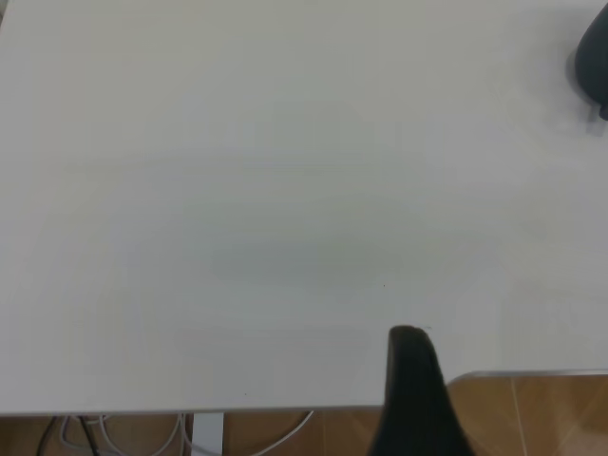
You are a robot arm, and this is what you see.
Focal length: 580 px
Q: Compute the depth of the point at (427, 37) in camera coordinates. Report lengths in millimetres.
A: 612mm
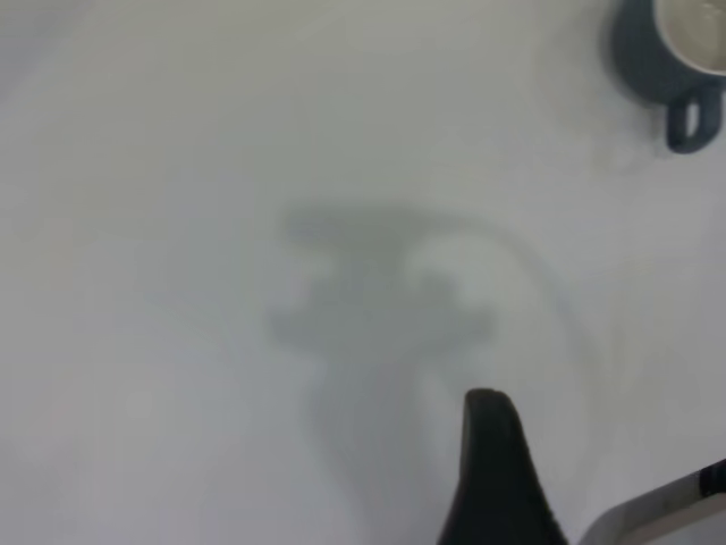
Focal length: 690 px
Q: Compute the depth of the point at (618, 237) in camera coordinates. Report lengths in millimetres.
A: 522mm
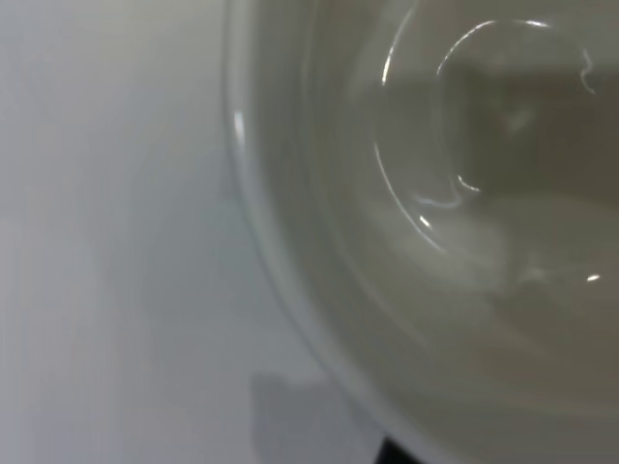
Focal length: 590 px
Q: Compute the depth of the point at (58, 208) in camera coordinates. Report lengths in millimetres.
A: 183mm
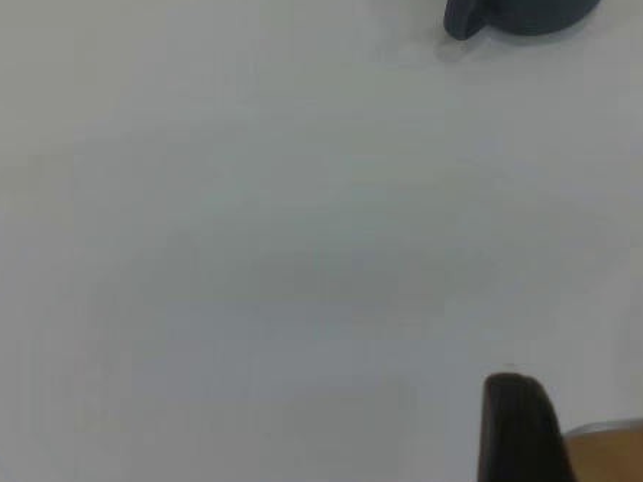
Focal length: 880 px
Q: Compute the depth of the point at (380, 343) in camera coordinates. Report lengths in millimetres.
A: 486mm
